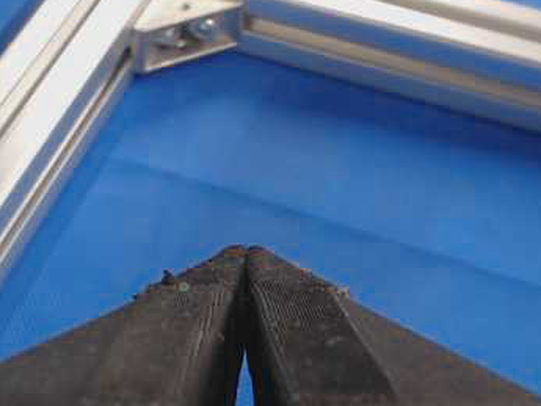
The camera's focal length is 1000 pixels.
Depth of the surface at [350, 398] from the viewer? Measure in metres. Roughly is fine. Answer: It's 0.08 m away.
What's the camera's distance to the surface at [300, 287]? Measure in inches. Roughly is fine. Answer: Looks like 5 in.
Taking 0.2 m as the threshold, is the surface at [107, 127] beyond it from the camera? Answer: yes
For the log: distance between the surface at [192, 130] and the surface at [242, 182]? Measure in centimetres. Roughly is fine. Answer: ~3 cm
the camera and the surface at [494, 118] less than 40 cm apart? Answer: yes
